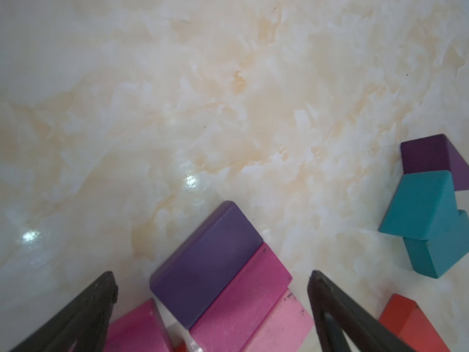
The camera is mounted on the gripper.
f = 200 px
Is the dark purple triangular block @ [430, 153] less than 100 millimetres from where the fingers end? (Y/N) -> N
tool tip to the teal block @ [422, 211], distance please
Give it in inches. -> My estimate: 6.3 inches.
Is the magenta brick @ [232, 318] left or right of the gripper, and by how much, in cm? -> Looks like 1.0 centimetres right.
